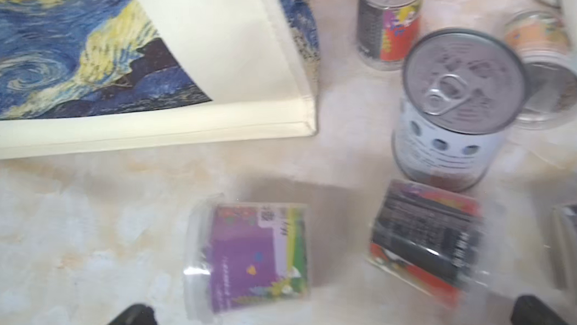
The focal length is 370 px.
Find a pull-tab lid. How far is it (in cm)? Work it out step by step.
Location: (465, 75)
Edges: (406, 61), (524, 101)
Apparent span = √((524 − 406)² + (101 − 61)²) = 125 px
True span ≈ 7.3 cm
Depth = focal length × true span ÷ apparent span = 370 × 7.3 ÷ 125 = 21.6 cm
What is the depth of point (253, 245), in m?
0.197
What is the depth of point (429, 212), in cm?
20.7
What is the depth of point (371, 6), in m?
0.298
